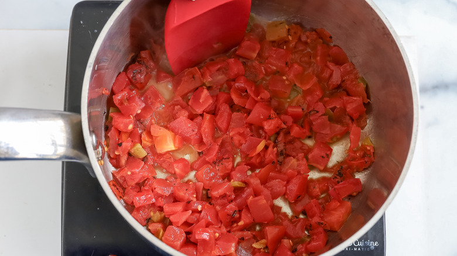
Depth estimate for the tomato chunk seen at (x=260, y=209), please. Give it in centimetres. Its depth is about 32.2 centimetres.
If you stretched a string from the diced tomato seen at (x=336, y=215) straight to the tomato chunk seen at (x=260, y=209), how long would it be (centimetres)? They're about 4.8 centimetres apart.
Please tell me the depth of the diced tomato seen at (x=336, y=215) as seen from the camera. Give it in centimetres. Depth: 32.3 centimetres.
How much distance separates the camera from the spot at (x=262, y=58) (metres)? 0.360 metres, roughly.
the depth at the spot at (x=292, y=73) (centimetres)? I'd estimate 35.4 centimetres.
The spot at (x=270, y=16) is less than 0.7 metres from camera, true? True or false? True.
